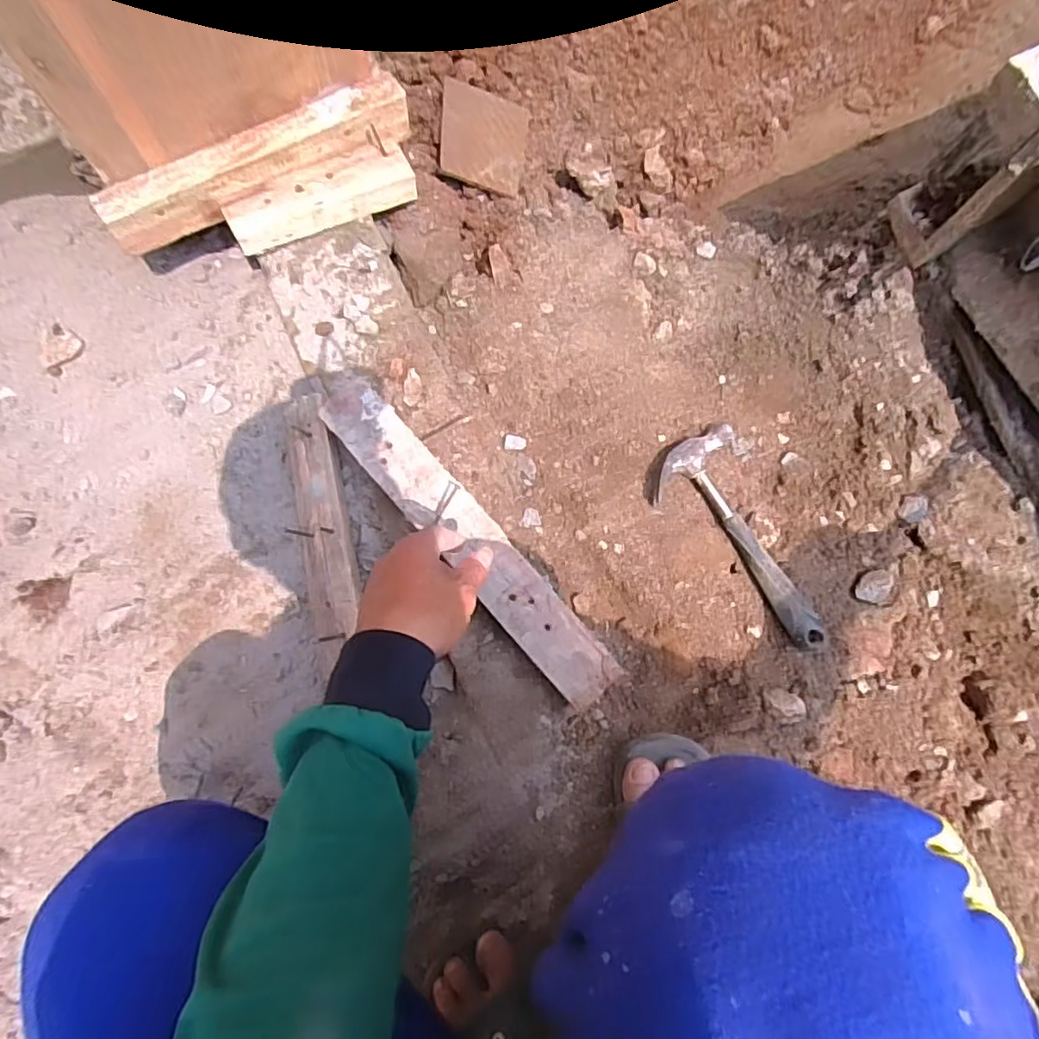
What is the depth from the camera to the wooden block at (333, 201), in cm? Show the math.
Edges: (231, 229), (411, 167)
Real size parallel to the image plane ~ 21.5 cm
Apparent size = sqrt((411 - 231)**2 + (229 - 167)**2) = 190 px
Focal length ~ 600 px
Distance = focal length * real size / apparent size = 600 * 21.5 / 190 = 67.9 cm
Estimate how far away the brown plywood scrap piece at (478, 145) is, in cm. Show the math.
Edges: (446, 78), (516, 196)
Real size parallel to the image plane ~ 17.4 cm
Apparent size = sqrt((516 - 446)**2 + (196 - 78)**2) = 137 px
Distance = focal length * real size / apparent size = 600 * 17.4 / 137 = 76.2 cm
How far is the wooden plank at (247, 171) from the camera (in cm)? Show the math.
Edges: (108, 231), (406, 98)
Real size parallel to the image plane ~ 35.3 cm
Apparent size = sqrt((406 - 108)**2 + (231 - 98)**2) = 326 px
Distance = focal length * real size / apparent size = 600 * 35.3 / 326 = 65.0 cm
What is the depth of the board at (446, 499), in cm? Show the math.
Edges: (330, 385), (602, 692)
Real size parallel to the image plane ~ 39.4 cm
Apparent size = sqrt((602 - 330)**2 + (692 - 385)**2) = 410 px
Distance = focal length * real size / apparent size = 600 * 39.4 / 410 = 57.7 cm
